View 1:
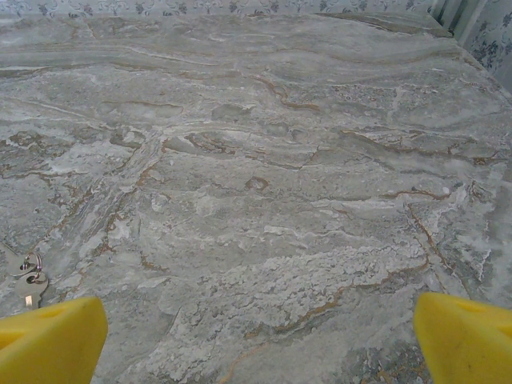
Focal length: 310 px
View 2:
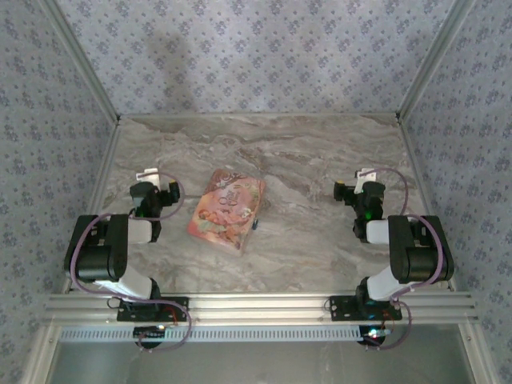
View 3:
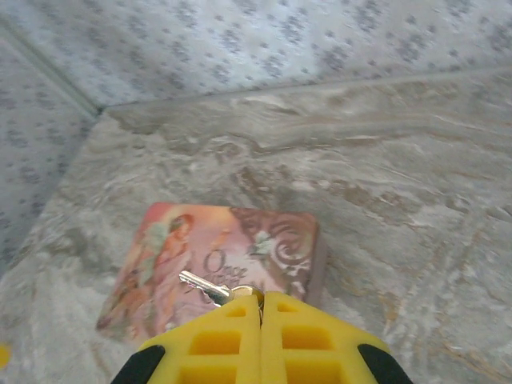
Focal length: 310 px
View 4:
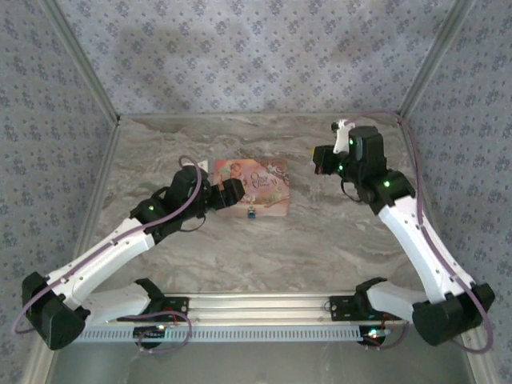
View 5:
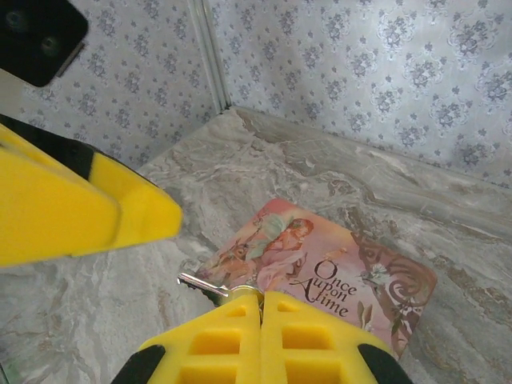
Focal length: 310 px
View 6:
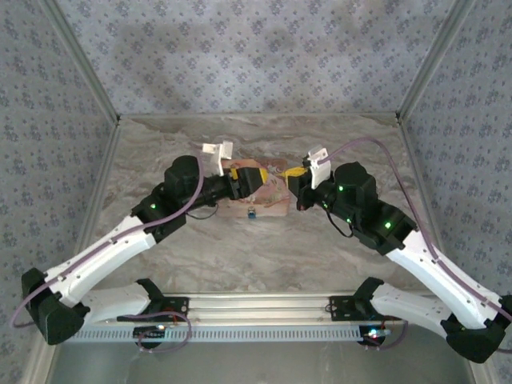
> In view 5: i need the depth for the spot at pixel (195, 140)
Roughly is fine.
roughly 0.81 m
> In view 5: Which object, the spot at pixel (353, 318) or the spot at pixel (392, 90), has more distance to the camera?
the spot at pixel (392, 90)
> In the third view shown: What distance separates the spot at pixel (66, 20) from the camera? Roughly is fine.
roughly 0.62 m
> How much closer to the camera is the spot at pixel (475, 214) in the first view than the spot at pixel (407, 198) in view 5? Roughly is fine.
0.36 m
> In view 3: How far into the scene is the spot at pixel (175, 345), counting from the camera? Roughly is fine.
roughly 0.06 m
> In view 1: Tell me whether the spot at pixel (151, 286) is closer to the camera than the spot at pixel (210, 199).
yes
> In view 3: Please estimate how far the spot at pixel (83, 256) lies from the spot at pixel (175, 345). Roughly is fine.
roughly 0.59 m
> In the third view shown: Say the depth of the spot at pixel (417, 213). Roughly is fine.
roughly 0.38 m
